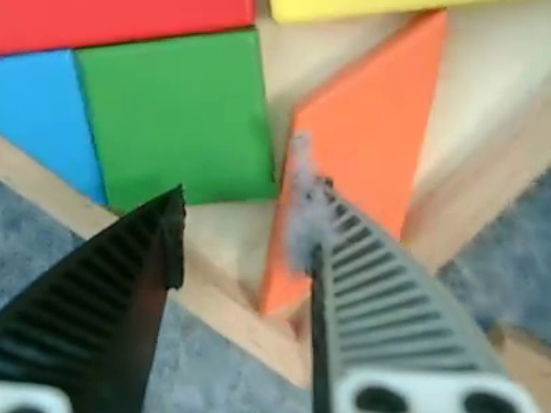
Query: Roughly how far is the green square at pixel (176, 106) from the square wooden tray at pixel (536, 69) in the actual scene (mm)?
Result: ~69 mm
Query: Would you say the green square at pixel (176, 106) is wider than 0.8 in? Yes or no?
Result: yes
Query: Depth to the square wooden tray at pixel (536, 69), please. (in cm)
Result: ~11.8 cm
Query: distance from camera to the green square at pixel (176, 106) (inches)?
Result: ~4.7 in
